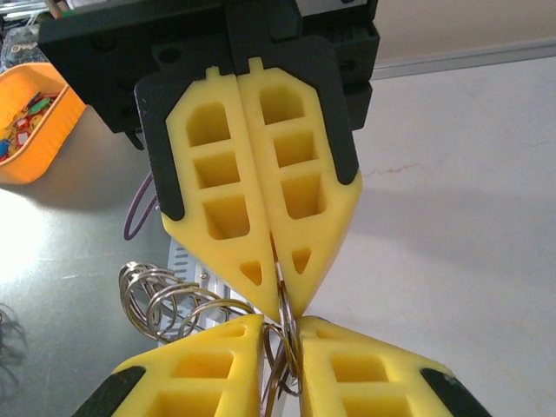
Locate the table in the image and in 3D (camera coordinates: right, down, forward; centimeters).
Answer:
(452, 218), at (23.2, 1.3, 44.7)

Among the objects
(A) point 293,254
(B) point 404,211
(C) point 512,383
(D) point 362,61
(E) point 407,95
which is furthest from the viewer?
(E) point 407,95

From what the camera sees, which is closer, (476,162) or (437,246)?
(437,246)

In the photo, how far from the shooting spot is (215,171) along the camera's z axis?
0.286 ft

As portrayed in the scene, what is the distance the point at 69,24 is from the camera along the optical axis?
0.090 m

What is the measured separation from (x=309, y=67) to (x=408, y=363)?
2.82 inches

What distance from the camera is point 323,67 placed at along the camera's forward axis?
87 millimetres

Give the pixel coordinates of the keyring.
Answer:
[173, 305]

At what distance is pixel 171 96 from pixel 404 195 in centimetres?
43.9

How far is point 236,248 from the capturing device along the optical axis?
0.082m

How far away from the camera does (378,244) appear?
1.450ft

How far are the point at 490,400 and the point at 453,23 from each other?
2.030ft

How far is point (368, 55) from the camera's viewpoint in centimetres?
11.9

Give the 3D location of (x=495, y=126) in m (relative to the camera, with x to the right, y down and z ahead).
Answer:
(0.335, -0.125, 0.516)

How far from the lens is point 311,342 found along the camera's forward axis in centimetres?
7.4

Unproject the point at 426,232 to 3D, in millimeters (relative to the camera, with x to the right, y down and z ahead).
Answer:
(195, 31, 442)

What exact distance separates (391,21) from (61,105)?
1.980ft

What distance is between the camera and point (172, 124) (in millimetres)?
84

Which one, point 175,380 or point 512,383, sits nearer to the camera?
point 175,380
